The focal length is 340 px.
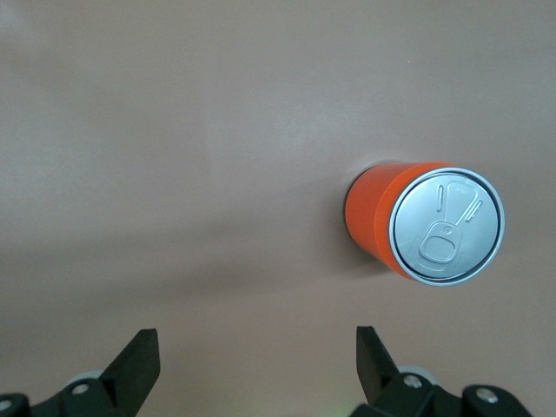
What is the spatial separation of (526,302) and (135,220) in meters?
0.813

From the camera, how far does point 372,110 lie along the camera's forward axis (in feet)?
2.063

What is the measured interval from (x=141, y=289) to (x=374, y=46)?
0.636 meters

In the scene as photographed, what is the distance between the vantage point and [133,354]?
0.412ft

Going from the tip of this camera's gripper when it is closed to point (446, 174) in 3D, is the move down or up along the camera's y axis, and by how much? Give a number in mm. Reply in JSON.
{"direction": "up", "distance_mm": 108}

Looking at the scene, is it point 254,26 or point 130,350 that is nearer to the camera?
point 130,350

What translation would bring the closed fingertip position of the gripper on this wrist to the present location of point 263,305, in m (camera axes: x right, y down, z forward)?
(-0.022, 0.130, 0.504)

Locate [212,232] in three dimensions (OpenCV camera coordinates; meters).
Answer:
(-0.129, 0.043, 0.642)

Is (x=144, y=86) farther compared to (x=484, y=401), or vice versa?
(x=144, y=86)

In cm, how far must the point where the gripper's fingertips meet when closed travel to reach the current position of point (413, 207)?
34.8

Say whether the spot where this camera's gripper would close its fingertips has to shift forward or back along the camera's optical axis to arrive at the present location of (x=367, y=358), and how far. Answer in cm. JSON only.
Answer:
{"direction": "back", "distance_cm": 3.5}

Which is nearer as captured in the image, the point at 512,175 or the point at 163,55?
the point at 163,55

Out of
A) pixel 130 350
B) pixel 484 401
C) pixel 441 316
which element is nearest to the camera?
pixel 484 401

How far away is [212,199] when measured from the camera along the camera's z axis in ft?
2.077

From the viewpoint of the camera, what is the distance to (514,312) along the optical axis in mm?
704

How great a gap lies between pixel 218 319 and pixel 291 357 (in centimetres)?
17.0

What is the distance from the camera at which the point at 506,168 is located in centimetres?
66.0

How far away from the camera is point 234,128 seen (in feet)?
2.027

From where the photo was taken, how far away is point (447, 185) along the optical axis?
0.447m

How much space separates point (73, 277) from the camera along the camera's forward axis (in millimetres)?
636

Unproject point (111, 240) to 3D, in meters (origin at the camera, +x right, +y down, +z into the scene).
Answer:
(-0.318, 0.057, 0.632)

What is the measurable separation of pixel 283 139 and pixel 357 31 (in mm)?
237

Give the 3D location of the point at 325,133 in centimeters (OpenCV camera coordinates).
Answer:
(8.4, -14.3, 63.0)

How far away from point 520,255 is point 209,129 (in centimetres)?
67.5

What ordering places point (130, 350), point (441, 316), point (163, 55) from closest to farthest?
point (130, 350) < point (163, 55) < point (441, 316)

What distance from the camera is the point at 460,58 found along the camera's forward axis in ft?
2.053

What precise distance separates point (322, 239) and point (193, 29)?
0.451 meters
